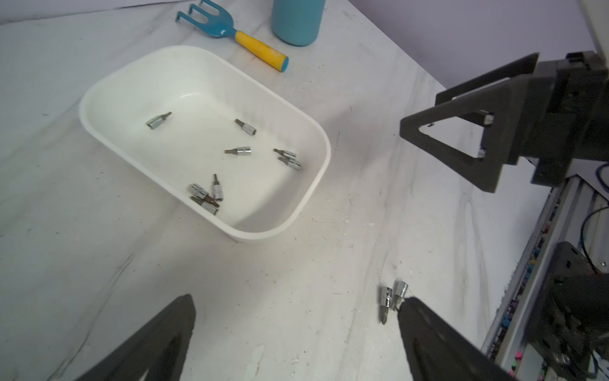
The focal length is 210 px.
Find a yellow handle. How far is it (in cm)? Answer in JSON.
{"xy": [273, 57], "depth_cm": 37.5}
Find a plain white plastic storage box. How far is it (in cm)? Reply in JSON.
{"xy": [182, 81], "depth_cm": 29.6}
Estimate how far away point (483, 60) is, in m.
0.494
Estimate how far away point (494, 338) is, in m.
0.279
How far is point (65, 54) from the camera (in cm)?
30.5
